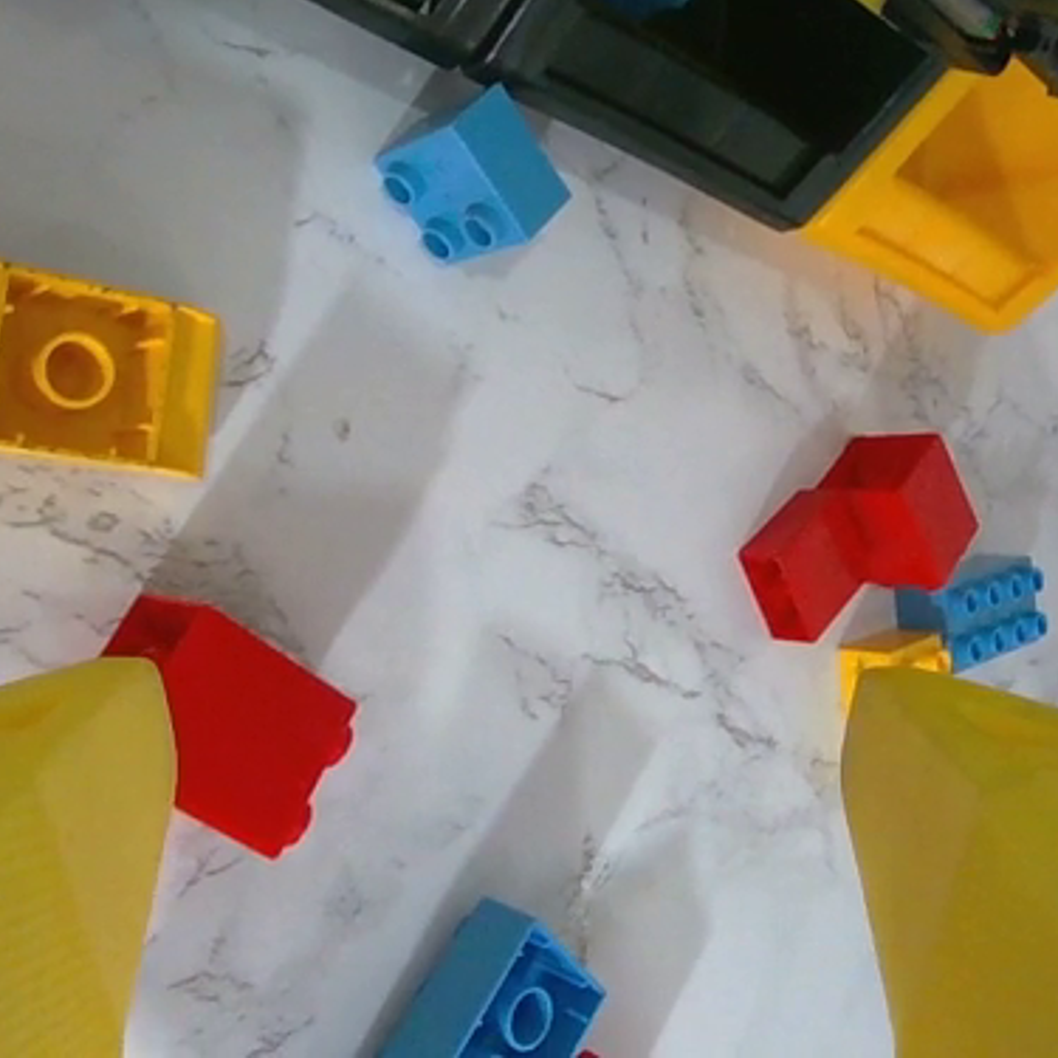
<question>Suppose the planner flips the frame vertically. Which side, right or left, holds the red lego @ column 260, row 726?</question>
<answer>left</answer>
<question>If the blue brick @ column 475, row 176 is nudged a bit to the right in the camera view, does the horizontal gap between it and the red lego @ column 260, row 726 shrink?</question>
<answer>no</answer>
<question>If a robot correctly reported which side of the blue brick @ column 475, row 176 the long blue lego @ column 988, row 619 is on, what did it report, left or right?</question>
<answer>right</answer>
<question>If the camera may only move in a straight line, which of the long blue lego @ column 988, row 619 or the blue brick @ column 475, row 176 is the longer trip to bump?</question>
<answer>the long blue lego</answer>
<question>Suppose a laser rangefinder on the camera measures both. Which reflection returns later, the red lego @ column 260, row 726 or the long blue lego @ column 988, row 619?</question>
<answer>the long blue lego</answer>
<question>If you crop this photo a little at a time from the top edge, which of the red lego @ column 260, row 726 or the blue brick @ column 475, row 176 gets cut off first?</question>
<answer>the blue brick</answer>
